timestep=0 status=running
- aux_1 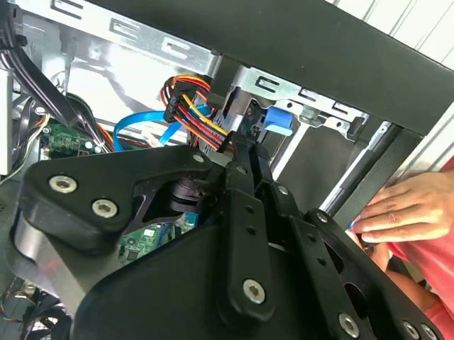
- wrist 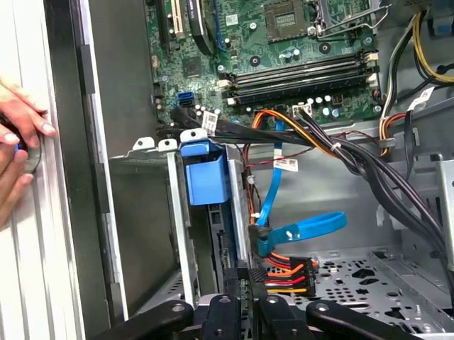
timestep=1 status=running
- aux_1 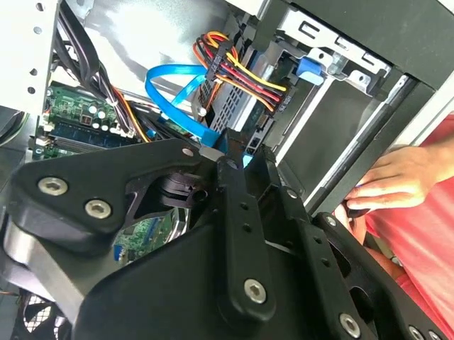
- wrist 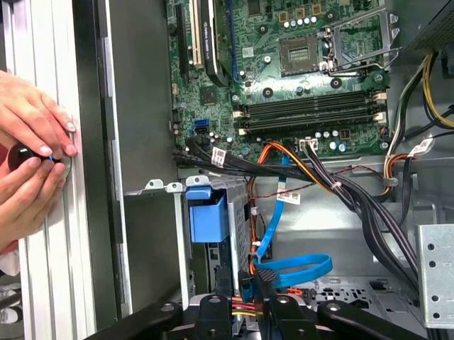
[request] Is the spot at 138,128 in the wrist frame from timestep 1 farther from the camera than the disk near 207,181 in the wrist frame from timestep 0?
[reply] yes
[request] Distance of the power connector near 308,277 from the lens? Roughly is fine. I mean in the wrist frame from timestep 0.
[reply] 176 millimetres
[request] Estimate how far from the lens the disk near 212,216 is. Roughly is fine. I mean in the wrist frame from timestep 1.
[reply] 200 millimetres
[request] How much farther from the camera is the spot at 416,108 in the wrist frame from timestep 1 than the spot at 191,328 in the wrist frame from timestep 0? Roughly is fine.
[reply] 197 millimetres
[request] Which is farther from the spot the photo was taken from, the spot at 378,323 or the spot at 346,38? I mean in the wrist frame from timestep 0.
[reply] the spot at 346,38
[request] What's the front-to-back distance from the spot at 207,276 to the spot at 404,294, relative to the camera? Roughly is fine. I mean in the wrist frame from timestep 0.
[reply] 31 millimetres
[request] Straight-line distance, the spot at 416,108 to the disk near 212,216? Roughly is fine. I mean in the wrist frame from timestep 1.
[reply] 256 millimetres
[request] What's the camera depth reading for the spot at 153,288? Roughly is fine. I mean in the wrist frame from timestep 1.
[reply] 273 millimetres
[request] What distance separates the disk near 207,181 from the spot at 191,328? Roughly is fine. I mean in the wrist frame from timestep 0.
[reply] 92 millimetres
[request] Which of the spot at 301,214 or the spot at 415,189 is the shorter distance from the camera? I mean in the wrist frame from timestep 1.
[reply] the spot at 415,189
